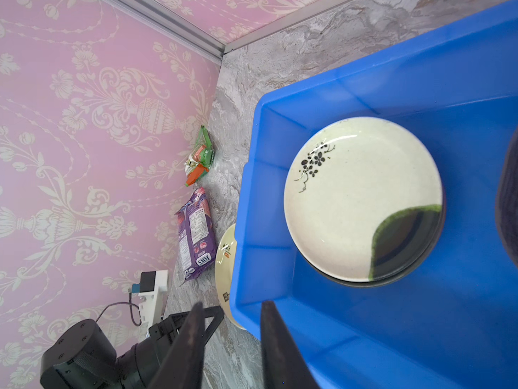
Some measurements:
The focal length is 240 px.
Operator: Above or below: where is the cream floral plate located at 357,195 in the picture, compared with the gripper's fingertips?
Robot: above
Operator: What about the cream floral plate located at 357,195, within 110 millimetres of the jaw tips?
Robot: no
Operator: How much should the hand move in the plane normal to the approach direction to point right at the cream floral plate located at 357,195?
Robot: right 135 millimetres, down 40 millimetres
